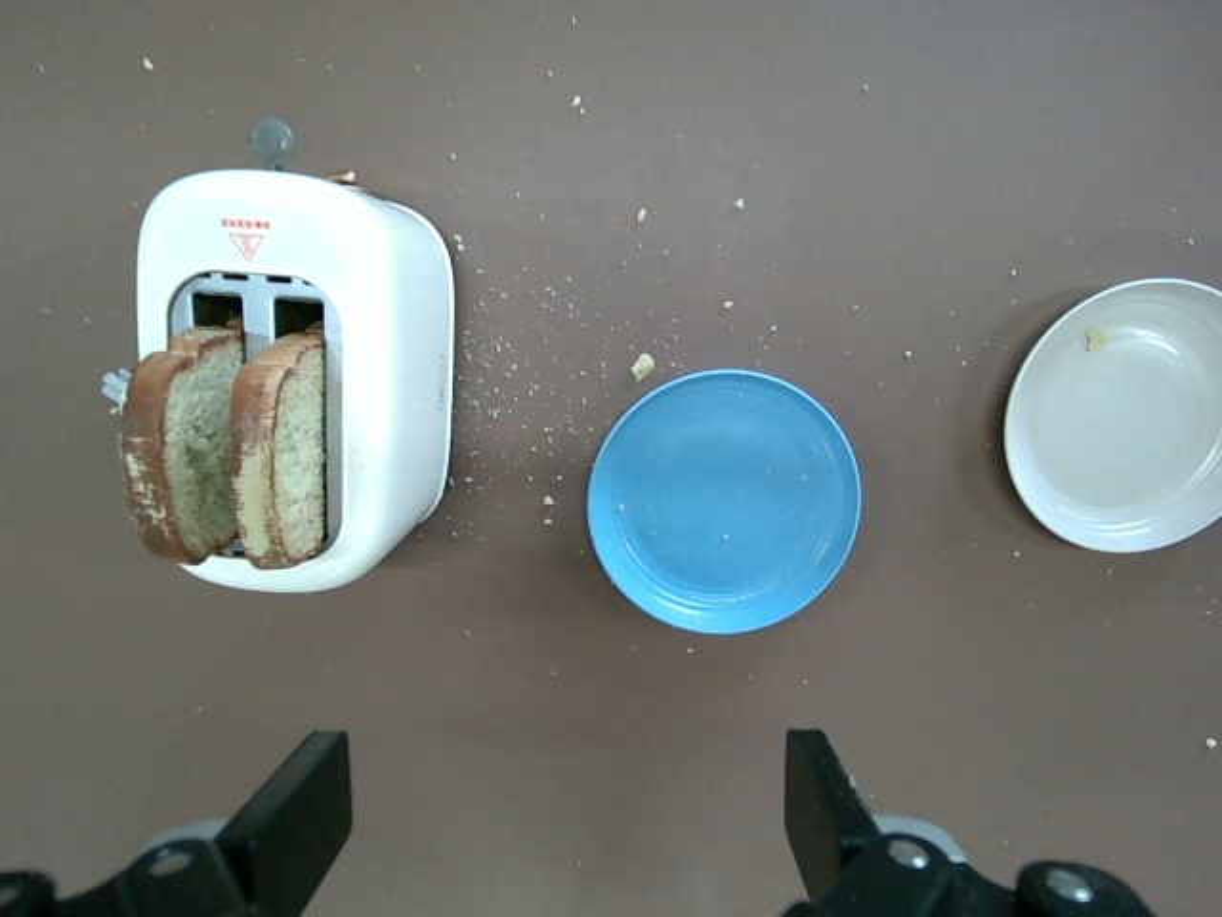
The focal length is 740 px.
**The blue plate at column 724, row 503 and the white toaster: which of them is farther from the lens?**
The blue plate lies farther out.

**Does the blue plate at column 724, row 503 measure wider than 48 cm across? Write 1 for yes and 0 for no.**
0

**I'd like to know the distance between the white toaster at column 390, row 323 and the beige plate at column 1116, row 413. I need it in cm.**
About 51.4 cm, straight-line.

